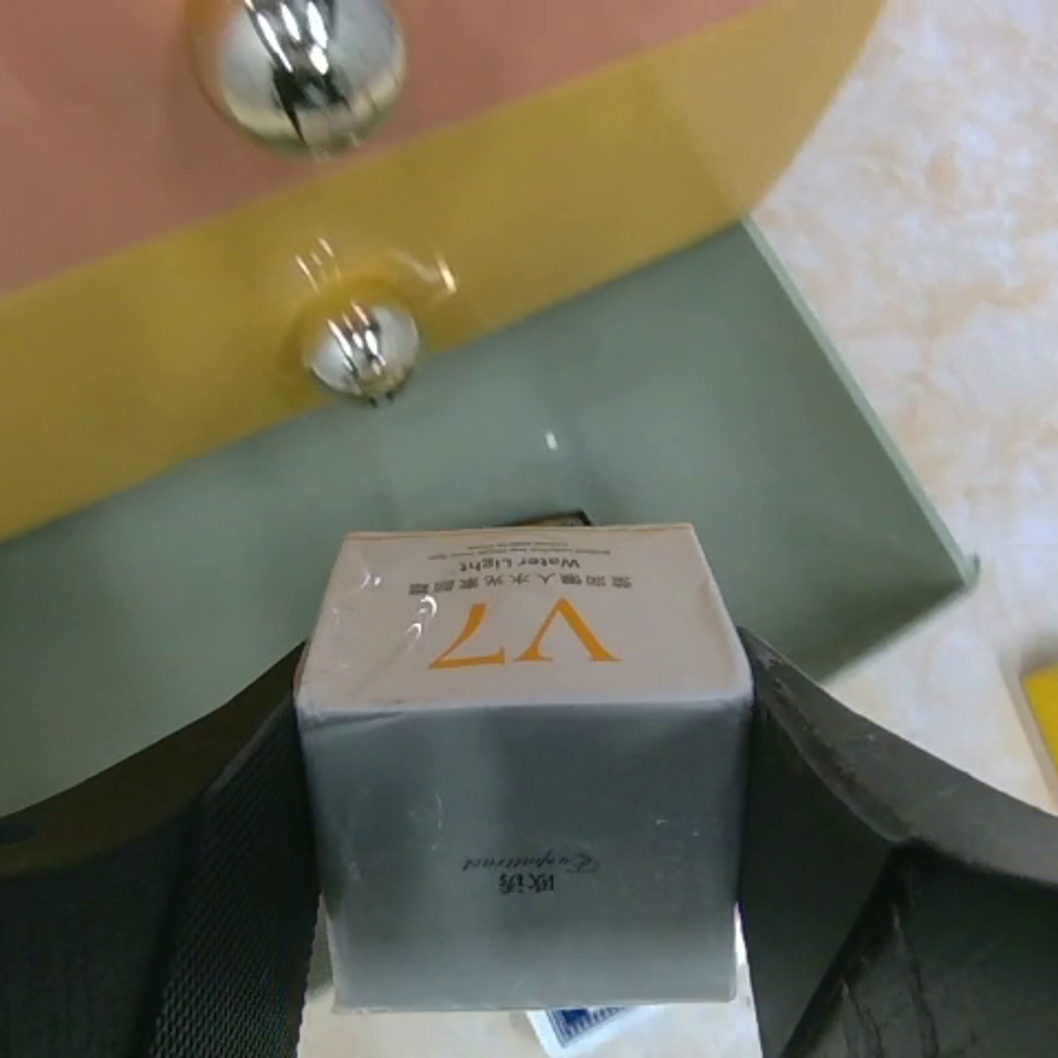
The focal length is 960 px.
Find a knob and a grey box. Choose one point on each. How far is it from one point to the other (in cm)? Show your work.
Knob: at (362, 351), depth: about 16.3 cm
Grey box: at (527, 838), depth: about 11.1 cm
Difference across the image: about 7.2 cm
Depth difference = 16.3 - 11.1 = 5.2 cm
Total distance = sqrt(difference across the image^2 + depth difference^2) = sqrt(7.2^2 + 5.2^2) = 8.9 cm
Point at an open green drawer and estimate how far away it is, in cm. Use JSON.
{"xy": [135, 598], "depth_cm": 25.5}
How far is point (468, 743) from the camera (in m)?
0.108
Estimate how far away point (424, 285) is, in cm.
17.6
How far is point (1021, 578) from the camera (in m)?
0.323
